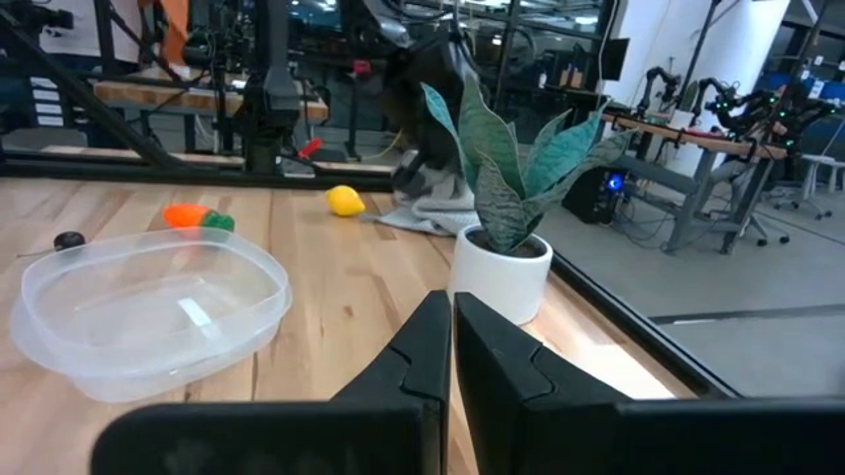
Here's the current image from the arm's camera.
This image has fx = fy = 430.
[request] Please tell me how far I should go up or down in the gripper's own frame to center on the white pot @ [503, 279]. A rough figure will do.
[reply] The TCP, moving up or down in the gripper's own frame to center on the white pot @ [503, 279], needs to go 13 cm down.
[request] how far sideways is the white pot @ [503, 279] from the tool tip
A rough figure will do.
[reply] 7 cm right to line up with the white pot @ [503, 279].
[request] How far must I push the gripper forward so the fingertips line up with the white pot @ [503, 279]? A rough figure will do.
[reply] The white pot @ [503, 279] is 28 cm ahead.
